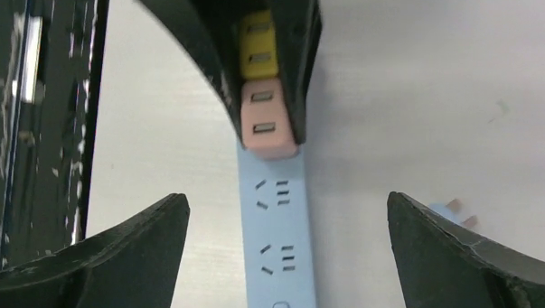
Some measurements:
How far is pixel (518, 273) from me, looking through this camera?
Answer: The camera is 0.071 m from pixel (518, 273).
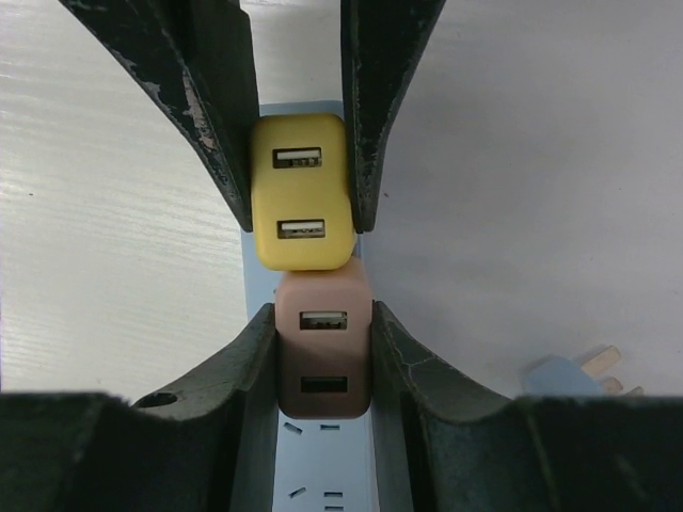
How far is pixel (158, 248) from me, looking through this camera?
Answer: The camera is 0.201 m from pixel (158, 248).
